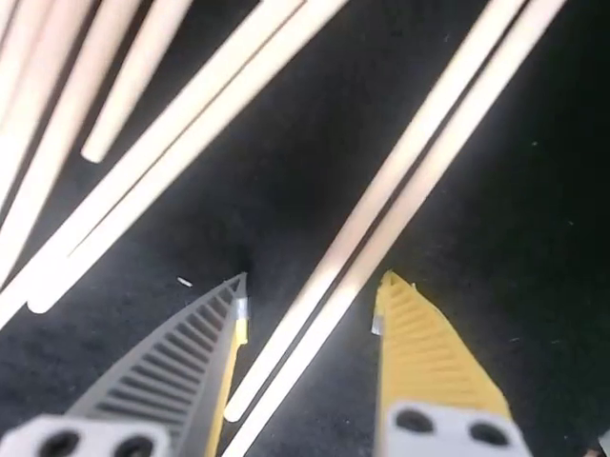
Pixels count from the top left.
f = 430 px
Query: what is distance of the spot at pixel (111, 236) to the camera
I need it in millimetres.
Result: approximately 117 millimetres
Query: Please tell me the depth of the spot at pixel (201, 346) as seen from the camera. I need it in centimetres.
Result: approximately 9.8 centimetres
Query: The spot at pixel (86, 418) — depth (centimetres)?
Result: approximately 7.6 centimetres
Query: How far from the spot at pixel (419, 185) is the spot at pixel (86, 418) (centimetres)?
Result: approximately 8.9 centimetres
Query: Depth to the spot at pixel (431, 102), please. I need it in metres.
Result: approximately 0.104 metres
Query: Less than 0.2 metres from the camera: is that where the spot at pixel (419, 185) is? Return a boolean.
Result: true
